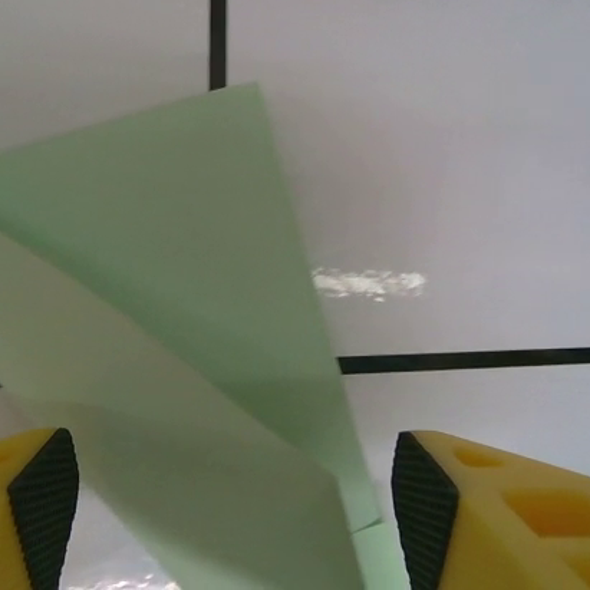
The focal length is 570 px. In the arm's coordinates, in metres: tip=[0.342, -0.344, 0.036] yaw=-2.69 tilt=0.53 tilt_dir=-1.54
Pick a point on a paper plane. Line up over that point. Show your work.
Paper plane: at (160, 362)
Where the gripper would land: (209, 420)
Offset right in the picture ~ -0.010 m
Offset up in the picture ~ 0.012 m
Picture right, in the arm's axes = (cos(yaw), sin(yaw)) = (cos(-2.69), sin(-2.69)) = (-0.900, -0.436)
Picture up, in the arm's axes = (-sin(yaw), cos(yaw)) = (0.436, -0.900)
Move = offset right * picture right + offset up * picture up = -0.010 * (-0.900, -0.436) + 0.012 * (0.436, -0.900) = (0.014, -0.006) m
Goal = tip + move = (0.342, -0.344) + (0.014, -0.006) = (0.356, -0.350) m
Distance to move = sqrt(0.014**2 + (-0.006)**2) = 0.015 m
Lined up to begin with (within 0.02 m)? 0.015 < 0.02, so yes
